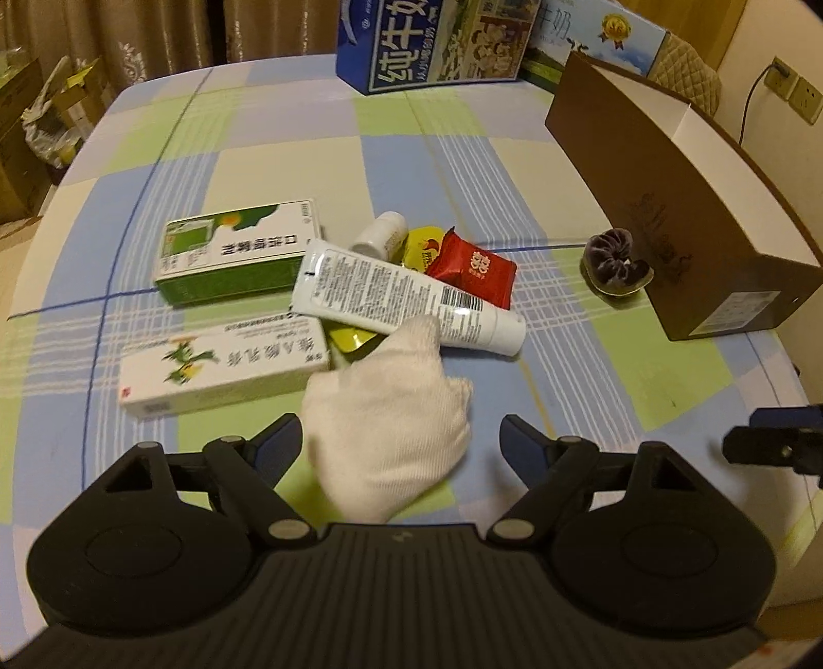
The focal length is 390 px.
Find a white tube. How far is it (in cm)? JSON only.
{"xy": [344, 286], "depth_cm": 21.9}
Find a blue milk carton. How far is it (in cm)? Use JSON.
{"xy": [392, 45], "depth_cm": 37.2}
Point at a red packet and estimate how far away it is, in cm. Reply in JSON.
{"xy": [464, 265], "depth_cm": 25.5}
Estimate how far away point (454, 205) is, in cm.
32.2
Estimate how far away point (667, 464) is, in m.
0.074
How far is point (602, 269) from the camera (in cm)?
27.4
